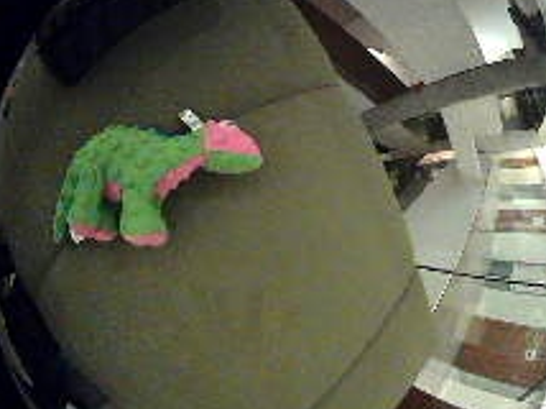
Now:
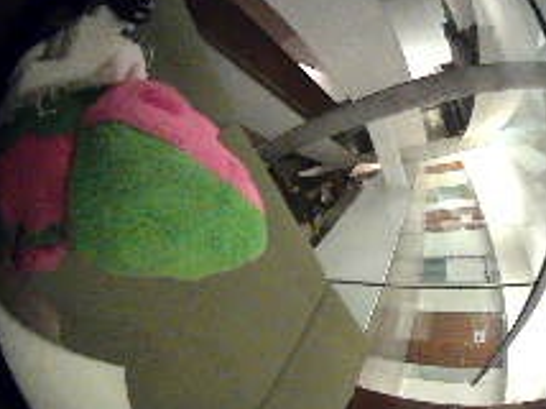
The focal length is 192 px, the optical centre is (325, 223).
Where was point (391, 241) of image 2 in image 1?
[460, 239]
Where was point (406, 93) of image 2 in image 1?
[478, 79]
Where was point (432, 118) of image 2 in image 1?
[507, 108]
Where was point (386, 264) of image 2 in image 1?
[453, 263]
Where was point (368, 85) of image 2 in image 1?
[438, 70]
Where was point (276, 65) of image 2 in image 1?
[343, 48]
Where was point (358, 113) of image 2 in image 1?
[430, 98]
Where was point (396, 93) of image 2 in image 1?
[468, 78]
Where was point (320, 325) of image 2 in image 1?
[400, 314]
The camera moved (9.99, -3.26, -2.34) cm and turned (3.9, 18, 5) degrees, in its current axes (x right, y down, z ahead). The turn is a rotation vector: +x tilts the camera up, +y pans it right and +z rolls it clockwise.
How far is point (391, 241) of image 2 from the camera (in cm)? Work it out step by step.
Same point in image 1: (460, 239)
Lens distortion: too large to triangulate
Depth ~ 313.7 cm
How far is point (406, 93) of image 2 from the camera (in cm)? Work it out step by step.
Same point in image 1: (478, 79)
Lens distortion: too large to triangulate
Depth ~ 337.4 cm
